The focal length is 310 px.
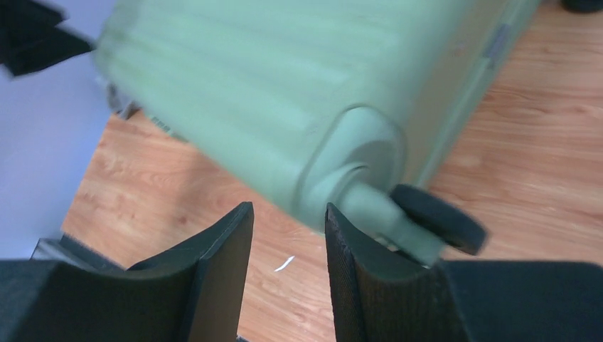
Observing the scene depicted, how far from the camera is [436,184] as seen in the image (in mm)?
361

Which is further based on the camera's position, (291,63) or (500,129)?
(500,129)

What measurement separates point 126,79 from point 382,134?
263mm

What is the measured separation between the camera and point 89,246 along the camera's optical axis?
0.60 m

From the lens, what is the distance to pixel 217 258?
8.4 cm

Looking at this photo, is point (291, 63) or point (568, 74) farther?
point (568, 74)

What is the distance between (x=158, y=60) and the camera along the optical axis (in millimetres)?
272

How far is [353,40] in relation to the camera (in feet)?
0.58

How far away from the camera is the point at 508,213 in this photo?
32.2 cm

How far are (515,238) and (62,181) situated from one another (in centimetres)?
85.0

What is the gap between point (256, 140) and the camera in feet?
0.62

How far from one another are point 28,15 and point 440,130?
1.253 ft

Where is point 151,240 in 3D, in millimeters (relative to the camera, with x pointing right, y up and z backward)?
(-260, -125, -535)

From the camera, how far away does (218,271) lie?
0.09 metres

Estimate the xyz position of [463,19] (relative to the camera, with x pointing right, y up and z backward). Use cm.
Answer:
(9.8, 8.8, -17.9)

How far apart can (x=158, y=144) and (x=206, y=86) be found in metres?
0.43

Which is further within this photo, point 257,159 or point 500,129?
point 500,129

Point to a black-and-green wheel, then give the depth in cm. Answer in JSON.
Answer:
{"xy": [436, 217], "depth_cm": 14.5}
